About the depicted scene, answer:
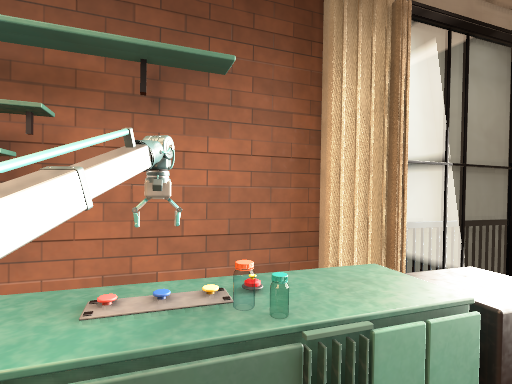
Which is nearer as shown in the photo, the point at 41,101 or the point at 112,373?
the point at 112,373

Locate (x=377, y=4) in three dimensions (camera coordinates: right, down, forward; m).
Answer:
(0.851, -1.313, 2.075)

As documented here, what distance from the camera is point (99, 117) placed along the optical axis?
62.65 inches

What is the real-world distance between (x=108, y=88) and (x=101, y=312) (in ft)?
4.039

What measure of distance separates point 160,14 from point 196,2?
23.1 cm

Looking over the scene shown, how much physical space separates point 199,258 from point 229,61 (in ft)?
3.691

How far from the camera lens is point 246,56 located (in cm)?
186.3

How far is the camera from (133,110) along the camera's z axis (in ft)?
5.405

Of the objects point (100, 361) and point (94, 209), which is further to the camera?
point (94, 209)

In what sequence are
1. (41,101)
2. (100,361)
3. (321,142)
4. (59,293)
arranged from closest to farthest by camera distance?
(100,361) → (59,293) → (41,101) → (321,142)

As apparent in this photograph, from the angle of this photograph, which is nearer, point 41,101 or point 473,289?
point 473,289

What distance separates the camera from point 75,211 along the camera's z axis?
50.9cm

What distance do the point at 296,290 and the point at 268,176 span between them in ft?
3.155

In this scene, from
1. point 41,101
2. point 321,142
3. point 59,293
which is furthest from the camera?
point 321,142

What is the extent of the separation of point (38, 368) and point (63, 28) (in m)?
1.311

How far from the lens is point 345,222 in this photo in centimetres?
201.5

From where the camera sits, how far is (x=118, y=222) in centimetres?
163.1

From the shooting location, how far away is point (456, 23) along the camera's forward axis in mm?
2391

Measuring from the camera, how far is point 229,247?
1.847 metres

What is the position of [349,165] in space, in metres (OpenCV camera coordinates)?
(0.637, -0.181, 2.018)

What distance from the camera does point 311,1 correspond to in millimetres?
2012

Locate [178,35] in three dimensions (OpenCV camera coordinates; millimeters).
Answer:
(-450, -910, 1722)

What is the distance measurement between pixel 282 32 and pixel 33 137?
1573mm
